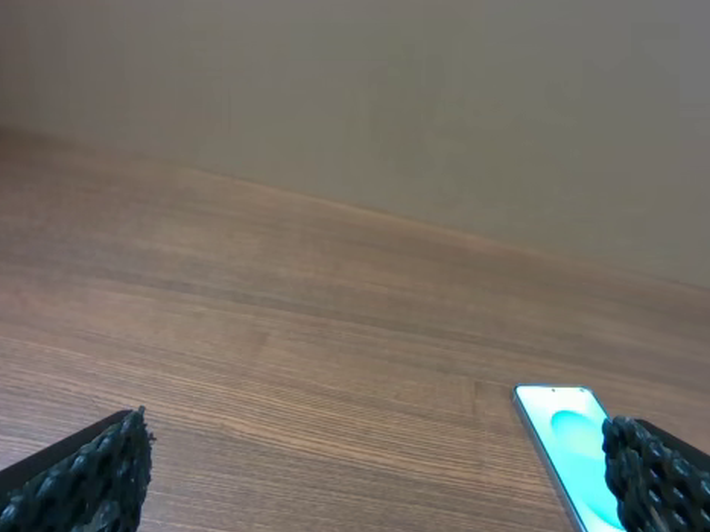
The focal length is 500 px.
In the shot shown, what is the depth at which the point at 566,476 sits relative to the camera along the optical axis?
30.7 cm

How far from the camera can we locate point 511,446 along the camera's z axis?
32.9 centimetres

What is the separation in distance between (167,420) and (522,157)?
470mm

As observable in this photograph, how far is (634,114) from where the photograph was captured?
535 millimetres

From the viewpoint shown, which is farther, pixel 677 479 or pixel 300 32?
pixel 300 32

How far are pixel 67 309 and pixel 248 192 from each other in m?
0.28

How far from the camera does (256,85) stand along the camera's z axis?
0.58 m

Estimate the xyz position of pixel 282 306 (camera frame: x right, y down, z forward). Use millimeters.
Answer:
(-61, 34, 423)

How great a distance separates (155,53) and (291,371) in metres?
0.43

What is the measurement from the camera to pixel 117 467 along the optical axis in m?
0.09

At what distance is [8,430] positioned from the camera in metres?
0.28

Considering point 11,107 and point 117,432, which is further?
point 11,107

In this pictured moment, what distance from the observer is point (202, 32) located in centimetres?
56.0

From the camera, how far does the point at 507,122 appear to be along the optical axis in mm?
558

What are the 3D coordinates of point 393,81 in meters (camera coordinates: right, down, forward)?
(0.044, -0.209, 0.555)

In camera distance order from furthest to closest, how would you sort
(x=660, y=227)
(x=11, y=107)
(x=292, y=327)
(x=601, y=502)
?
1. (x=11, y=107)
2. (x=660, y=227)
3. (x=292, y=327)
4. (x=601, y=502)

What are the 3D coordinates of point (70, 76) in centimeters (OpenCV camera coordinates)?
(-33.7, -22.5, 60.5)

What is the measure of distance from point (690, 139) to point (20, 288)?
0.67 meters

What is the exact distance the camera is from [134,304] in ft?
1.28

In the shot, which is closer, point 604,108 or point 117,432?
point 117,432

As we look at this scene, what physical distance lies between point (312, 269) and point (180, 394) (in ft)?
0.64

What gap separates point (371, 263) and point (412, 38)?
24.9cm

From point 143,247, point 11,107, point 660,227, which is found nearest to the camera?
point 143,247
